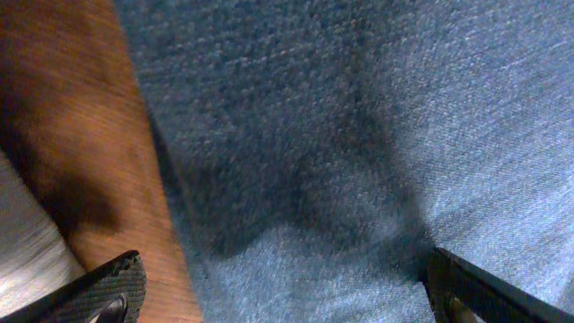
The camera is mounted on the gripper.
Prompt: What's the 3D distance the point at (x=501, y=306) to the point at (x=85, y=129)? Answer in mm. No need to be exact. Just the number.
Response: 124

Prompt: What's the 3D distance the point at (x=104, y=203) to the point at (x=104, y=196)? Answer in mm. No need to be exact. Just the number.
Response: 3

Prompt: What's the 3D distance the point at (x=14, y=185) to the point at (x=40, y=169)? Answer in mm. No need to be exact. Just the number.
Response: 8

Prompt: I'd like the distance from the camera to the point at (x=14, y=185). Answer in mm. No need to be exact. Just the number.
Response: 87

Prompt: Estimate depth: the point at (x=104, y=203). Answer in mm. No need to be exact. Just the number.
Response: 101

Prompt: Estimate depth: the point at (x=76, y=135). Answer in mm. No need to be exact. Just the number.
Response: 93

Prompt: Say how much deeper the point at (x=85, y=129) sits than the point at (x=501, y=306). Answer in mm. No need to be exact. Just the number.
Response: 31

